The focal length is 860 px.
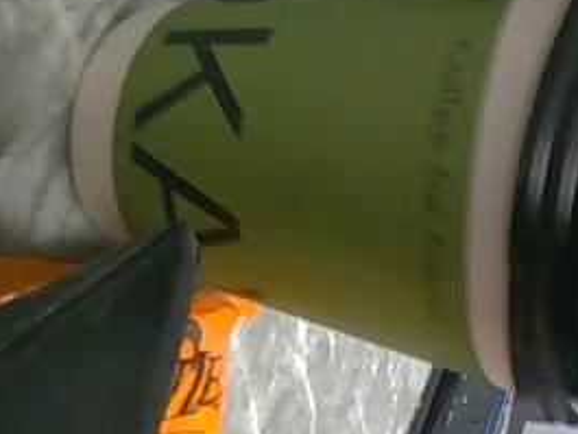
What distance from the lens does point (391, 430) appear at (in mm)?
353

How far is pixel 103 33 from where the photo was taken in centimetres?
19.2

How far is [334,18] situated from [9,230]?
77 millimetres

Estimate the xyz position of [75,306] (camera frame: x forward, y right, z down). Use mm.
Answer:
(112, -25, 11)

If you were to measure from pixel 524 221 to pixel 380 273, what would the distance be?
0.029 m

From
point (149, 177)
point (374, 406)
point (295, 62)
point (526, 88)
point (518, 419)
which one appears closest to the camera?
point (526, 88)

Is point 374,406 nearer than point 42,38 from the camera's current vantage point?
No

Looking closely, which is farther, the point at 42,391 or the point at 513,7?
the point at 513,7

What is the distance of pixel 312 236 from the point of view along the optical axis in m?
0.152

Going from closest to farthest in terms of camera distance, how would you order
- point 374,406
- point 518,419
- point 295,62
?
point 295,62, point 374,406, point 518,419

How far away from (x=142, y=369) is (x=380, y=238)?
4.2cm

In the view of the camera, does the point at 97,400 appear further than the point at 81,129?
No

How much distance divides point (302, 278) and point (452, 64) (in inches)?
1.94

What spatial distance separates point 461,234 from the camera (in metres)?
0.132

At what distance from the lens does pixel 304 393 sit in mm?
288

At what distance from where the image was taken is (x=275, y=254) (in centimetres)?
16.1

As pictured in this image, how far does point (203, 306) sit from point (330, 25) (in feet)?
0.275

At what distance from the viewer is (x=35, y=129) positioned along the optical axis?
0.182 meters

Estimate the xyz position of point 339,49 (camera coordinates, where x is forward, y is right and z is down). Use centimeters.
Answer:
(15.0, 0.9, -3.0)

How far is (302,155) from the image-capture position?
150mm

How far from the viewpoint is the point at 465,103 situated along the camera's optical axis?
0.429 ft

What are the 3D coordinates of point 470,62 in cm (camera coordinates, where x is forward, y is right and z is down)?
(13.2, 2.9, -2.5)

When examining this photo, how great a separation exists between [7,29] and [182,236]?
0.057m
